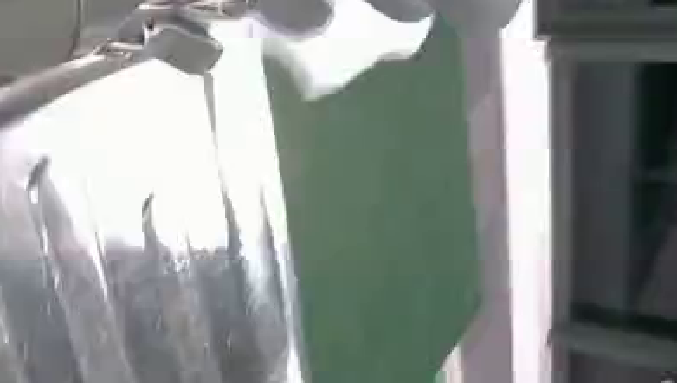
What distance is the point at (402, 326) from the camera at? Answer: 23.9 inches
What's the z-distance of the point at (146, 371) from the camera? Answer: 10.8 inches
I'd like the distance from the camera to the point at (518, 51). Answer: 94.2 inches
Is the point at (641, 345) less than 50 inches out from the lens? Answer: nope
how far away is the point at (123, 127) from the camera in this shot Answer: 9.8 inches
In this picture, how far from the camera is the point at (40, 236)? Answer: 8.8 inches
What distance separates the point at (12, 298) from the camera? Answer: 8.5 inches
